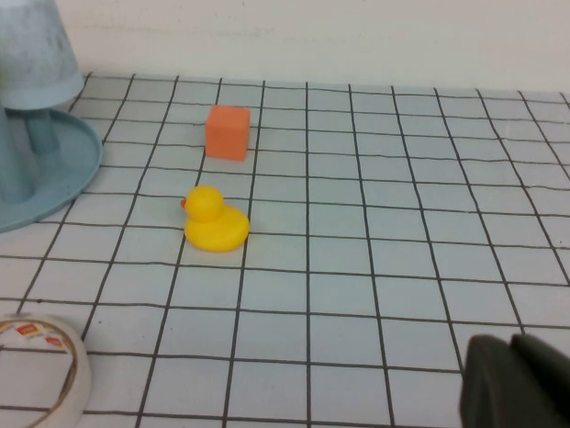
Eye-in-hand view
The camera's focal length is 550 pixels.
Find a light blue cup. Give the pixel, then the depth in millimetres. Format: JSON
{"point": [29, 49], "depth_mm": 412}
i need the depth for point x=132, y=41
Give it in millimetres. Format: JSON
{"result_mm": 556}
